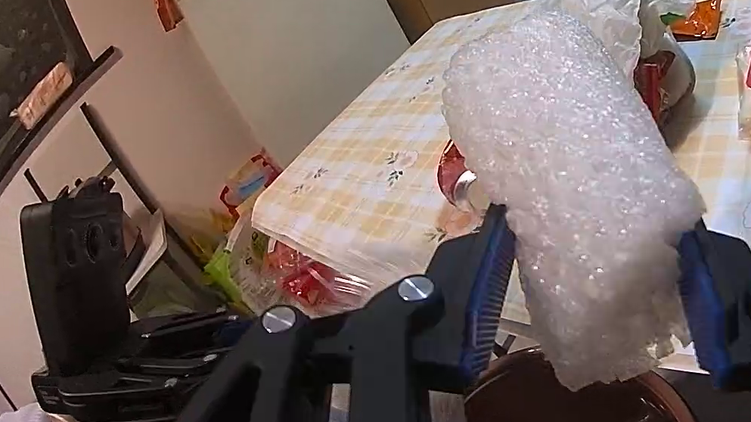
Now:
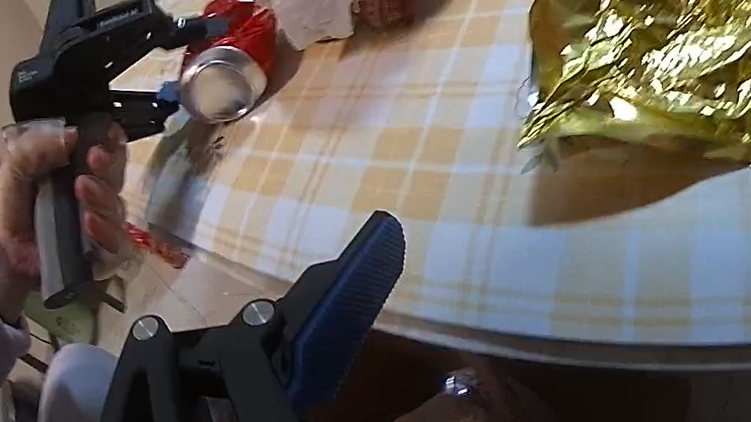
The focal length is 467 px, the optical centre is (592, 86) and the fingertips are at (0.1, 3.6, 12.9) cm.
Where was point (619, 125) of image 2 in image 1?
out of view
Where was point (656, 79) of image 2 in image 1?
out of view
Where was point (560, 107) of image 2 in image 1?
out of view
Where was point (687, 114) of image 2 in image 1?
out of view
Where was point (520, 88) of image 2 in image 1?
[747, 208]
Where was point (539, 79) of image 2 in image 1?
out of view
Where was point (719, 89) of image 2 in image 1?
out of view
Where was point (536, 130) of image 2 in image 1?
out of view
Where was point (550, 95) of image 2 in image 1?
out of view
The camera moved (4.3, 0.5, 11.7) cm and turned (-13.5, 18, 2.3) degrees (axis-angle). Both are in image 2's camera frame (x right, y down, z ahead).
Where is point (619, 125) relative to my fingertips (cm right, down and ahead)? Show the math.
In image 1: out of view, so can't triangulate
Estimated depth ≈ 18.2 cm
Right of the camera = (x − centre x) × depth / focal length = (619 − 592) × 18.2 / 467 = 1.1 cm
Down from the camera = (y − centre y) × depth / focal length = (125 − 86) × 18.2 / 467 = 1.5 cm
From the fingertips = (right, down, depth) − fingertips = (1.1, 1.5, 18.2) − (0.1, 3.6, 12.9) = (1.0, -2.1, 5.3) cm
Between the fingers? no
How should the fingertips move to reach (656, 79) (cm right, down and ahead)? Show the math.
In image 1: out of view, so can't triangulate
Estimated depth ≈ 19.7 cm
Right of the camera = (x − centre x) × depth / focal length = (656 − 592) × 19.7 / 467 = 2.7 cm
Down from the camera = (y − centre y) × depth / focal length = (79 − 86) × 19.7 / 467 = -0.3 cm
From the fingertips = (right, down, depth) − fingertips = (2.7, -0.3, 19.7) − (0.1, 3.6, 12.9) = (2.6, -3.9, 6.8) cm
Between the fingers? no
